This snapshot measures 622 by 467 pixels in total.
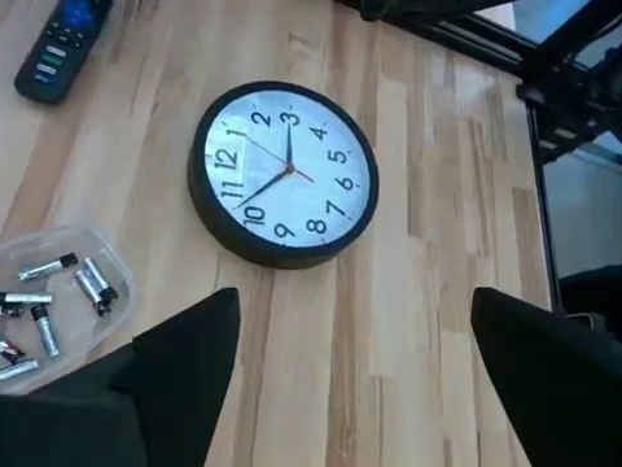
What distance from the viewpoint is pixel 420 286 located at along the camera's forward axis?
534 mm

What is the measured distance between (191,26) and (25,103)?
0.228 m

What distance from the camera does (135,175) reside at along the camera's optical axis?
0.454 metres

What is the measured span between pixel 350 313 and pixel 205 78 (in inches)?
13.46

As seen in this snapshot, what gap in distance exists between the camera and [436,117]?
67.1 centimetres

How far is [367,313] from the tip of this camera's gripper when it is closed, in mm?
394

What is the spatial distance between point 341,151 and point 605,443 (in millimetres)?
442

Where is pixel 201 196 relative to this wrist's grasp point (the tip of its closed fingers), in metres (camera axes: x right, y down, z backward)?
(-0.123, -0.057, -0.316)

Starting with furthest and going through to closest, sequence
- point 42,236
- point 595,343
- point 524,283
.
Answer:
point 524,283
point 42,236
point 595,343

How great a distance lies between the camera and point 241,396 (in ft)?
1.329

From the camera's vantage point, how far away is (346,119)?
504 mm

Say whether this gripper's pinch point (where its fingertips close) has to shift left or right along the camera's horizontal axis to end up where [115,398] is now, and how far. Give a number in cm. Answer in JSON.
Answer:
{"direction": "left", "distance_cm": 3.9}

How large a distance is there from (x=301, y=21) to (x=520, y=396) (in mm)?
651

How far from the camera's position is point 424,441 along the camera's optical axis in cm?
45.6

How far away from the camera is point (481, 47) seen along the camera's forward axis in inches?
27.85

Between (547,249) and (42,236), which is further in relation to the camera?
(547,249)

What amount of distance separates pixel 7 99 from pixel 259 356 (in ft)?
1.211

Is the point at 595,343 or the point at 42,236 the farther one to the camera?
the point at 42,236

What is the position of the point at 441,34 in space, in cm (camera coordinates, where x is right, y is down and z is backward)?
(21.6, -33.0, -69.0)

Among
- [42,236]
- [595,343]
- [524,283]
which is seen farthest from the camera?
[524,283]

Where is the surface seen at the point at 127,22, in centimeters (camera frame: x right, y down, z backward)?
(-22.5, -25.8, -51.9)

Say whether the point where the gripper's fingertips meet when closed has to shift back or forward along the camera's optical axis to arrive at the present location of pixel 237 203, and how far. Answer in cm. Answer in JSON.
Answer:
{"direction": "forward", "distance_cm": 31.4}

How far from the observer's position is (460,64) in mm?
747

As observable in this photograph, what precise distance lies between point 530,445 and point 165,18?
0.603 m

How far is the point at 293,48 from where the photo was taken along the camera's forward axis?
0.605 m

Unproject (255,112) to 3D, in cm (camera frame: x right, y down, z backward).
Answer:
(-6.1, -13.4, -46.7)
